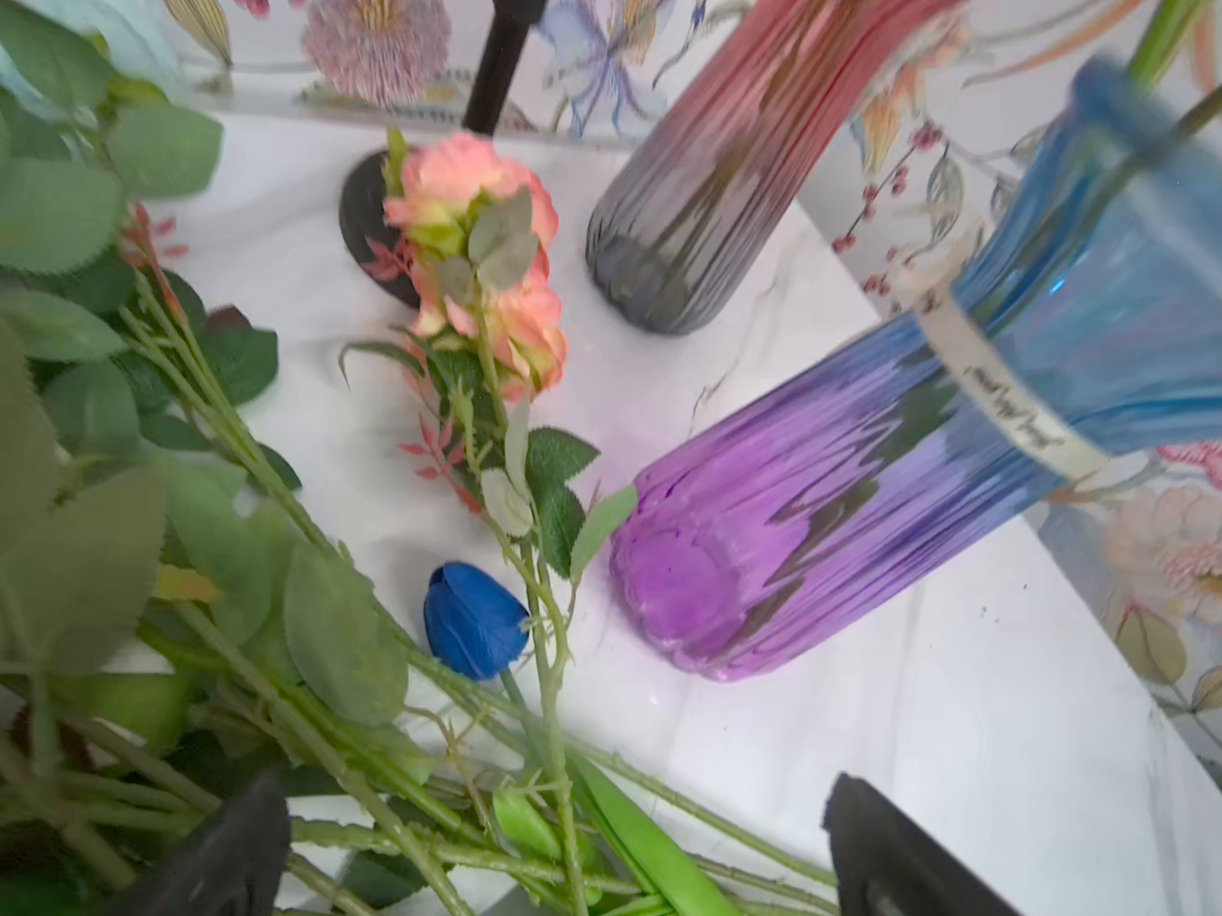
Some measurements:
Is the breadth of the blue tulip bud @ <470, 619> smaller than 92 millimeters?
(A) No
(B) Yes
B
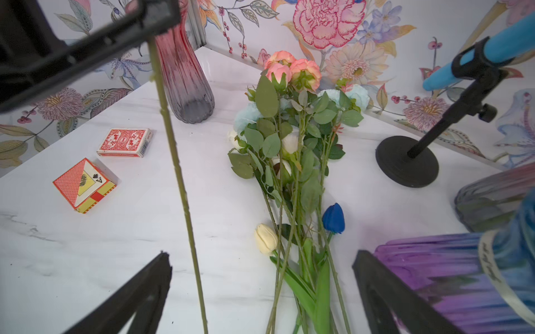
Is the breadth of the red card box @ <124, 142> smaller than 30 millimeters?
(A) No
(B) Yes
A
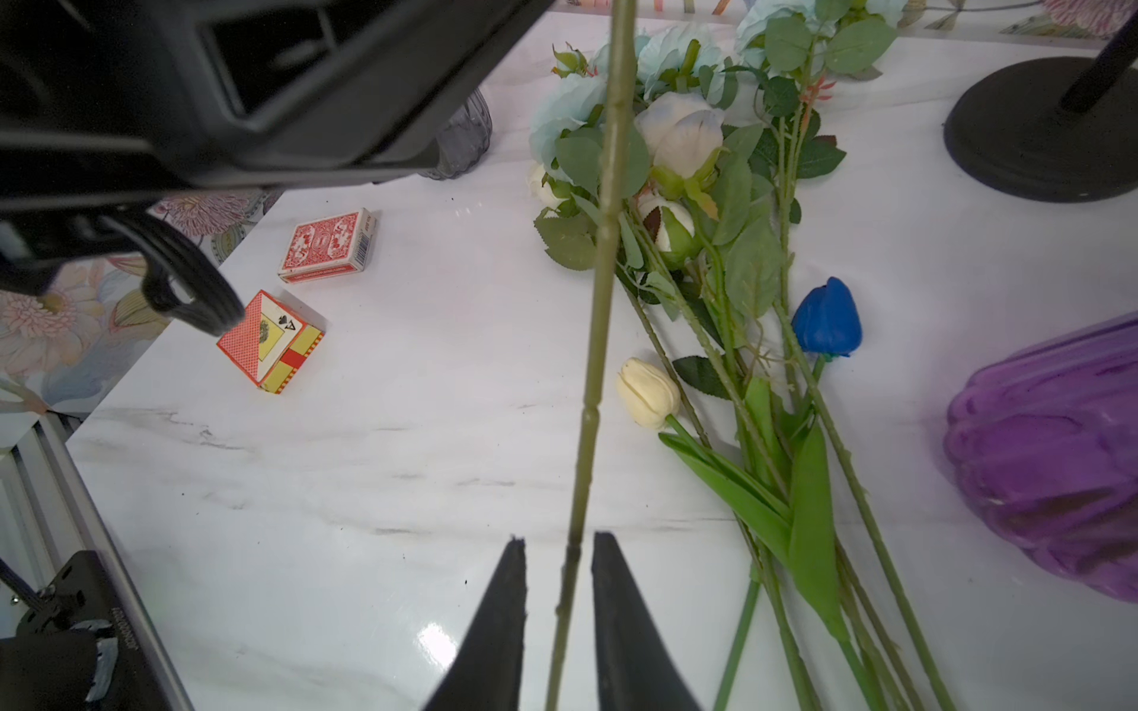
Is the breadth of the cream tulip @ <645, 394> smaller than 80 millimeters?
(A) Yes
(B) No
A
